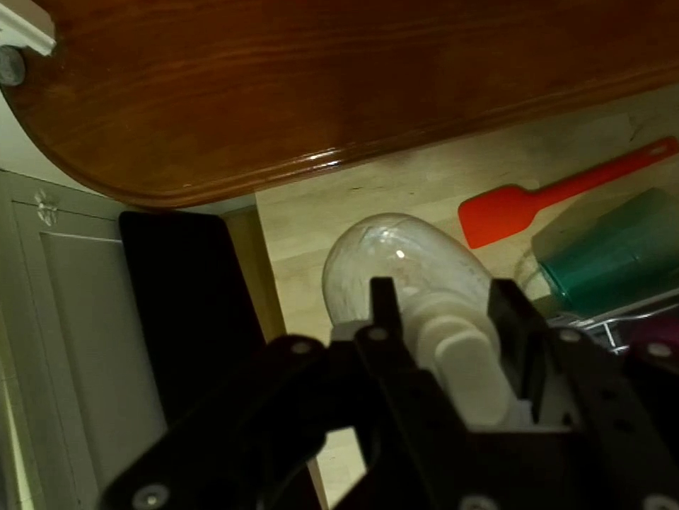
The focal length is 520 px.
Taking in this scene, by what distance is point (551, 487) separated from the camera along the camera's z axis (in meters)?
0.083

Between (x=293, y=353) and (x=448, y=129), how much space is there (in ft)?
1.287

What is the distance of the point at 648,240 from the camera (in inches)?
20.30

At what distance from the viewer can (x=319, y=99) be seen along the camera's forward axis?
47.1 cm

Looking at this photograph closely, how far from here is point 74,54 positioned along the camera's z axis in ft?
1.601

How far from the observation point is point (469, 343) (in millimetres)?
146

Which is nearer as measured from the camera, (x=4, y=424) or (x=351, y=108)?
(x=351, y=108)

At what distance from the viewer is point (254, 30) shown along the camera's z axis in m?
0.475

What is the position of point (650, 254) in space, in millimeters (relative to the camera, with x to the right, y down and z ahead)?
(311, 0, 516)

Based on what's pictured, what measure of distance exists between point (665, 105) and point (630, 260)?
0.206m

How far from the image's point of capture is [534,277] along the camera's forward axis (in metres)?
0.602

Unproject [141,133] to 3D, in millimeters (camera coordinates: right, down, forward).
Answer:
(-183, -112, 482)

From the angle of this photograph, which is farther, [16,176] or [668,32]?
[16,176]

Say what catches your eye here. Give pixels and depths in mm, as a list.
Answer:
- pale-wood counter [306,234]: 630 mm

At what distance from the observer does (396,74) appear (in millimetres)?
467

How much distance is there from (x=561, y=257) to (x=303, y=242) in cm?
29.3

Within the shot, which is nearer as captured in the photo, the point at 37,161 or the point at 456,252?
the point at 456,252

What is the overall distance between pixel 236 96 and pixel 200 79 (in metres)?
0.037
